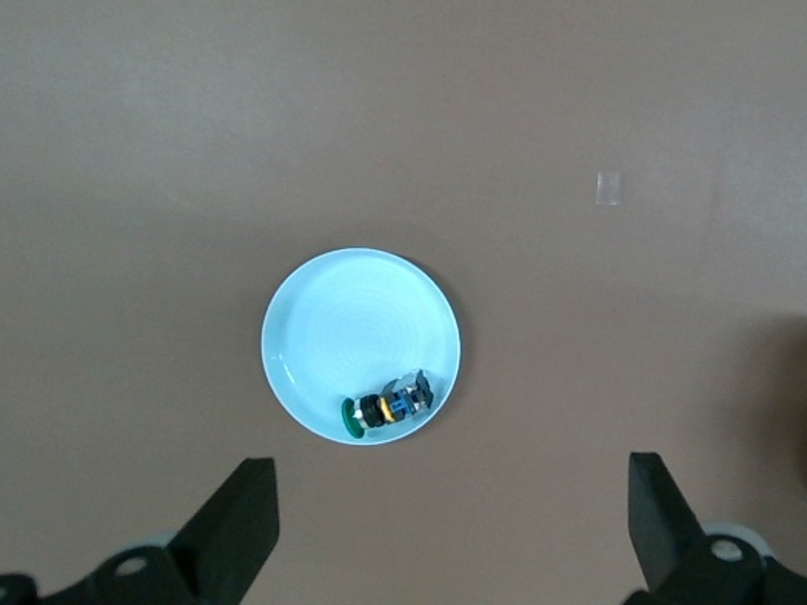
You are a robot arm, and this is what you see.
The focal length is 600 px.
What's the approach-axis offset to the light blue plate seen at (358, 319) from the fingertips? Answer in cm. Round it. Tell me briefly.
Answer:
Approximately 39 cm.
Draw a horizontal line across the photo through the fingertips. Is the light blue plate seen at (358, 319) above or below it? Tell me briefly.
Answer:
The light blue plate seen at (358, 319) appears above the fingertips in the photo.
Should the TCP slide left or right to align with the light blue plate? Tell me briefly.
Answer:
Should be left.
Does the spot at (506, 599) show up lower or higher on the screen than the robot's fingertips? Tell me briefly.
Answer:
In the 2D image, the spot at (506, 599) appears lower than the robot's fingertips.
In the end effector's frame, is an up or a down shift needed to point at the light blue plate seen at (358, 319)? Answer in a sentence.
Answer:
It's down in the gripper's frame.
